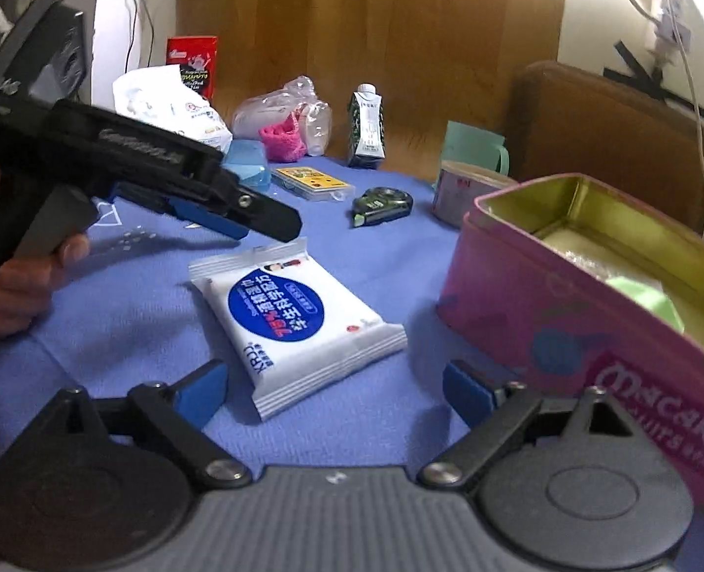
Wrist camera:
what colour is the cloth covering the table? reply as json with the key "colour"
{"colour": "blue"}

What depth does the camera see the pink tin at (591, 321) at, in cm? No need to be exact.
13

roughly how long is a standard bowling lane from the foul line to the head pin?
it's about 18.3 metres, or 60 feet.

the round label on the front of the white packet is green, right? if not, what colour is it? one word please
blue

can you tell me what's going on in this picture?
a black gripper is positioned around a small white packet on a cloth-covered table, with another gripper arm reaching in from the left and a tin, a carton, a mug and other bits around it.

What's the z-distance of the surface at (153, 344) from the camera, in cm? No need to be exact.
15

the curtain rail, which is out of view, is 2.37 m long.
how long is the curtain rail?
the curtain rail is 2.37 m long.

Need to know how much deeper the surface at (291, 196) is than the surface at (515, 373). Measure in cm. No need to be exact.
16

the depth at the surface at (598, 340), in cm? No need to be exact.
13

